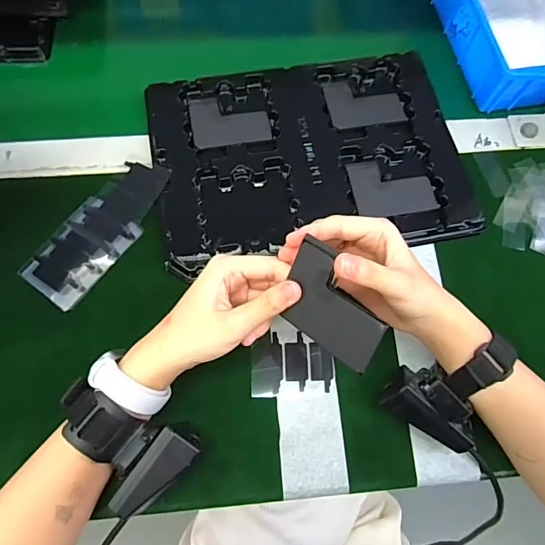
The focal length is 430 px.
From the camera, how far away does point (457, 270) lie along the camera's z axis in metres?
0.408

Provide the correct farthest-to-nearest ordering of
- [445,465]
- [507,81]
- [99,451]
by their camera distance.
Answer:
[507,81] → [445,465] → [99,451]

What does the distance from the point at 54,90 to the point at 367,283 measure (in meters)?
0.542

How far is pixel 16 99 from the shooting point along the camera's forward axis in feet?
1.877

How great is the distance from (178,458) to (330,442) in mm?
124

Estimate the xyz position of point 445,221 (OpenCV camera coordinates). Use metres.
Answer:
(0.163, -0.048, 0.408)

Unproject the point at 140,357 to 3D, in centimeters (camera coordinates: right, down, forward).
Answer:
(-9.2, 5.9, 30.2)

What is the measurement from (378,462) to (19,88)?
61.3 cm

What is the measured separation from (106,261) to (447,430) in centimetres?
32.3

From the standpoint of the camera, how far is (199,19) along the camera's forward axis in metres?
0.593

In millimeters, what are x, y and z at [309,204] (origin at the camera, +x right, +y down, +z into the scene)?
(35, -64, 409)

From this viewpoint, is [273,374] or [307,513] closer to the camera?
[273,374]

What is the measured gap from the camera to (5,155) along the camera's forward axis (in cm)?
43.6

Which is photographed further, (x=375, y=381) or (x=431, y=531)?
(x=431, y=531)

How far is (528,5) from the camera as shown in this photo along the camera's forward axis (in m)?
0.515

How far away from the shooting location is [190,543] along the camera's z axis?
0.496 meters

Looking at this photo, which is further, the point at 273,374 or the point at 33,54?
the point at 33,54

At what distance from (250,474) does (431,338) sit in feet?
0.578

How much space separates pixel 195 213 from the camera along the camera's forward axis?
39.8cm

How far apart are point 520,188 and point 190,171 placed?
0.334m

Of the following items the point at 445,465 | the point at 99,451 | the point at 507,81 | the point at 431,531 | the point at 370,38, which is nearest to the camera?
the point at 99,451

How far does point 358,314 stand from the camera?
269 millimetres

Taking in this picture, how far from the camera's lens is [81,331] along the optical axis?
0.383 meters
